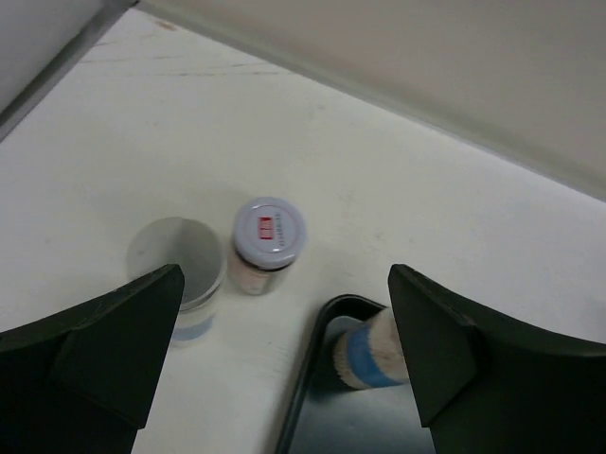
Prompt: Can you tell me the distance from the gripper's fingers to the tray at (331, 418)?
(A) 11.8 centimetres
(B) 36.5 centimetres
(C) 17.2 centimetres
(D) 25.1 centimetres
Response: D

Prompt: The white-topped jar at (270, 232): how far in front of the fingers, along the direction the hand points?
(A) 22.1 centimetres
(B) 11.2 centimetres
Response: B

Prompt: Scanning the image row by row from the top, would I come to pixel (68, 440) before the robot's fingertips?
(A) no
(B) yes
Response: A

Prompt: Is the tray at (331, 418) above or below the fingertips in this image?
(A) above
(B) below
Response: B

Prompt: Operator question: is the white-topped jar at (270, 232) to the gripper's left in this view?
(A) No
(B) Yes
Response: B

